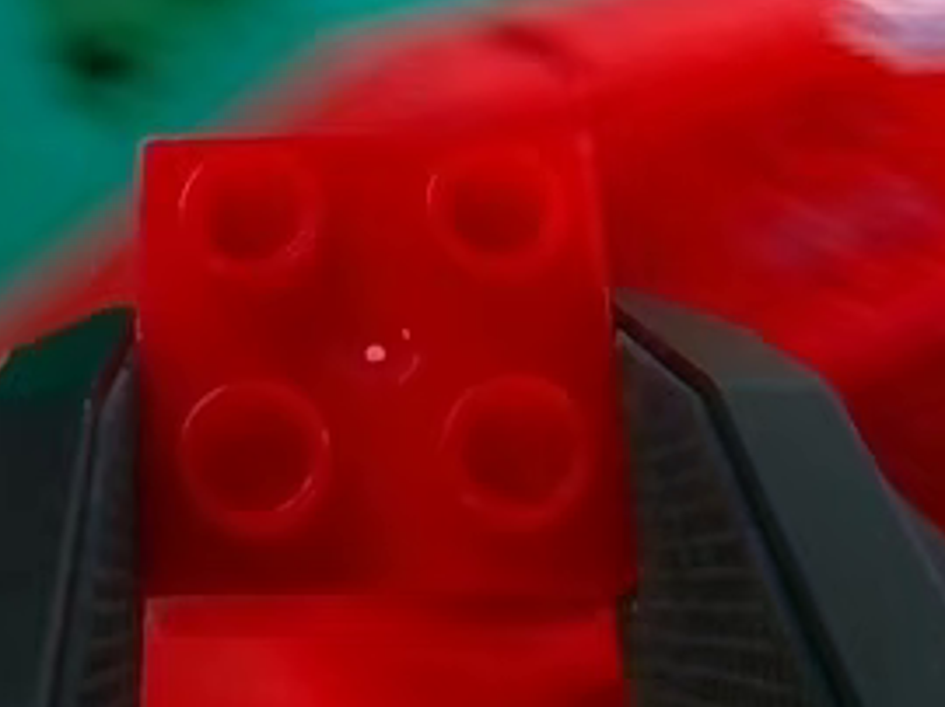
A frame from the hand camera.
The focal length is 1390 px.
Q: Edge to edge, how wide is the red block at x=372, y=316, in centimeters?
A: 3.0 centimeters
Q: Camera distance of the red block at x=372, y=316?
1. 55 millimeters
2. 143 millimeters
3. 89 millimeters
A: 3.
